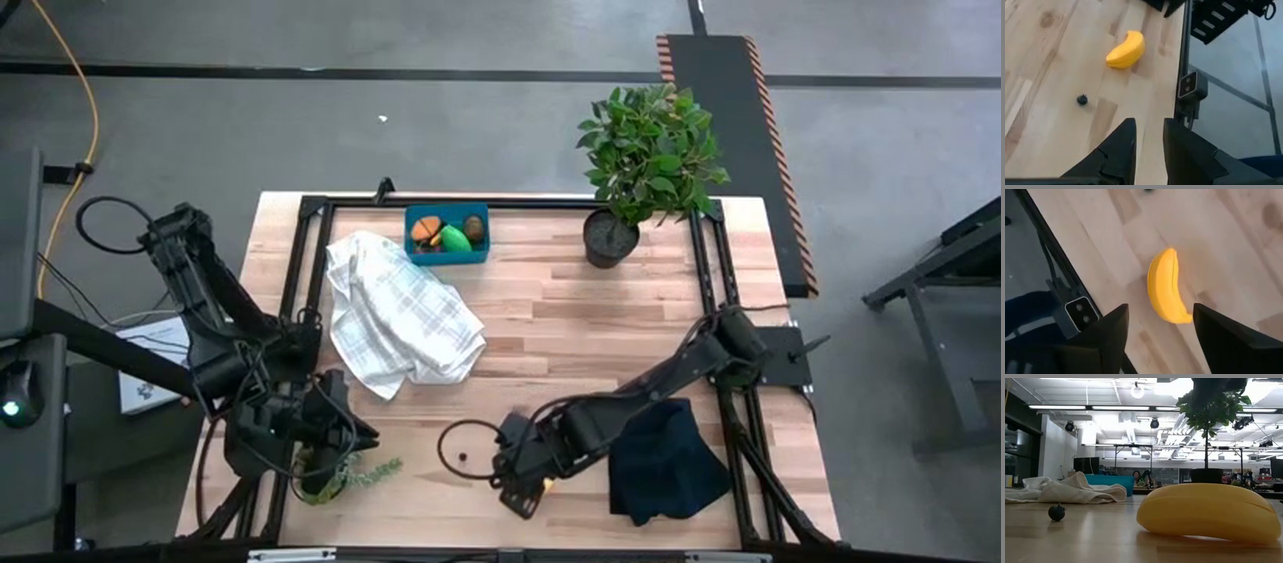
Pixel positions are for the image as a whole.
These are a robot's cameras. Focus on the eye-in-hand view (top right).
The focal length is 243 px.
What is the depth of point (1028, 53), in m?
0.344
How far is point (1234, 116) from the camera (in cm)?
194.1
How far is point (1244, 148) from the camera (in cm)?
183.8
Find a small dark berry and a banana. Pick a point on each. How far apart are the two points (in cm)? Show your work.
Small dark berry: pixel (1083, 98), depth ≈ 34.2 cm
Banana: pixel (1126, 50), depth ≈ 39.3 cm
Gap across the image ≈ 9.6 cm
Depth gap = 39.3 - 34.2 = 5.1 cm
Total distance = √(gap across the image² + depth gap²) = √(9.6² + 5.1²) = 10.9 cm
